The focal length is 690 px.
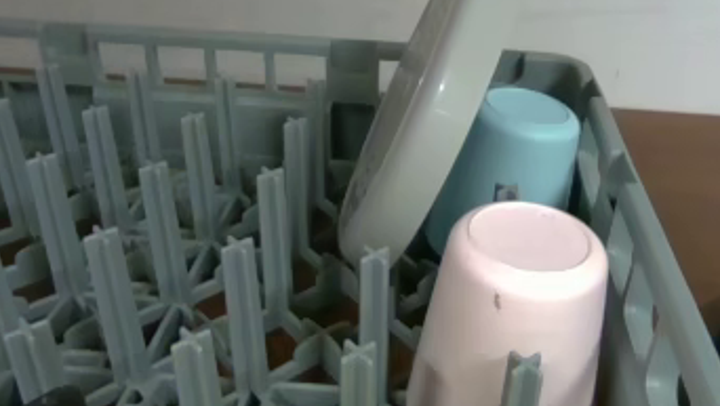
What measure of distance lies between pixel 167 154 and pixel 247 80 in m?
0.08

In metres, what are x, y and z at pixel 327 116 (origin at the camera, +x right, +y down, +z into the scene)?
(-0.021, -0.059, 0.465)

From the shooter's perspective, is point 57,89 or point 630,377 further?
point 57,89

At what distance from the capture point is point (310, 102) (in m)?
0.46

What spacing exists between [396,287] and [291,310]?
2.26 inches

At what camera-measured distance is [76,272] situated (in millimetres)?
360

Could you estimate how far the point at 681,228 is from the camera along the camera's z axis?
43.8 centimetres

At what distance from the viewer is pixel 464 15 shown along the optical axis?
0.814ft

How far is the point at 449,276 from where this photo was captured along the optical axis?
9.53 inches

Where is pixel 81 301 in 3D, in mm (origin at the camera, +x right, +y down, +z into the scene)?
(-137, 49, 357)

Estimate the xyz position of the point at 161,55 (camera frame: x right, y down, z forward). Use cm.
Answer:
(-14.5, -10.9, 51.9)

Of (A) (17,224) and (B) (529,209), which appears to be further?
(A) (17,224)

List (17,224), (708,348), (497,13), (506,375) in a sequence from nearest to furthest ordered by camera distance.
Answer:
(708,348) < (506,375) < (497,13) < (17,224)

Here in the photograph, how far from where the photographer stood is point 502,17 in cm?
24.6

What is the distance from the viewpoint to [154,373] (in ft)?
1.03

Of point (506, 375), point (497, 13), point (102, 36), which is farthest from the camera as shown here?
point (102, 36)

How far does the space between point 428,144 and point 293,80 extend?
217 millimetres

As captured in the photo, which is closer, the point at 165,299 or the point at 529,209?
the point at 529,209

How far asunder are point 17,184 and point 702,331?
360 mm

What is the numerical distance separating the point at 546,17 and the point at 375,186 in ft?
1.20

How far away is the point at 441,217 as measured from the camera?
36.2 cm

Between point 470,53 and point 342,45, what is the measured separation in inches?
8.16

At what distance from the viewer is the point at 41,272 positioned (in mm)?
384
